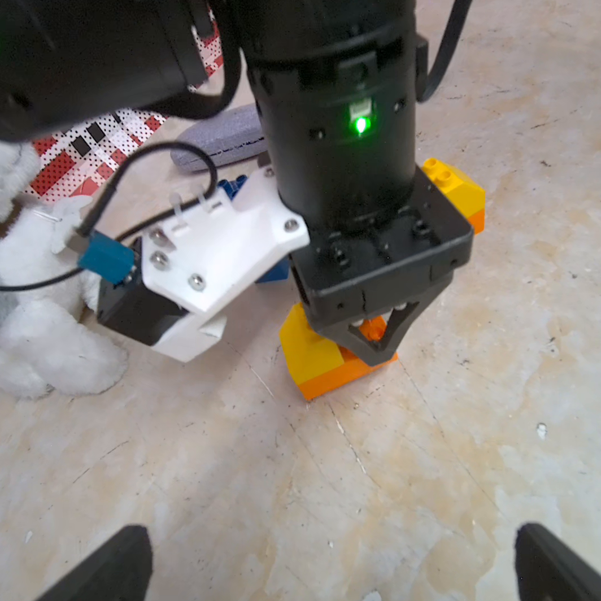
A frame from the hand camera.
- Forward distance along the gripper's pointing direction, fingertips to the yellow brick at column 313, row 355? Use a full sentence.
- The along-axis distance from the fingertips to the yellow brick at column 313, row 355 works out to 131 mm.
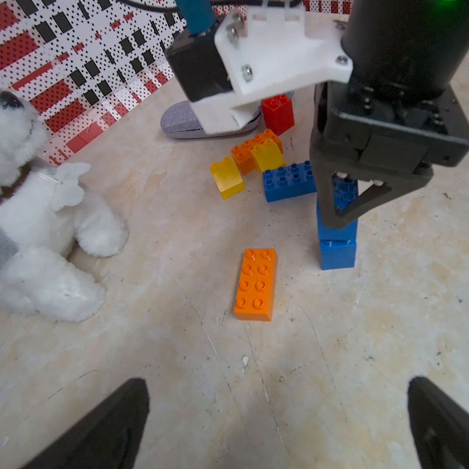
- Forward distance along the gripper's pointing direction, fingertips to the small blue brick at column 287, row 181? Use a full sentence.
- The along-axis distance from the fingertips to the small blue brick at column 287, row 181 works out to 248 mm.
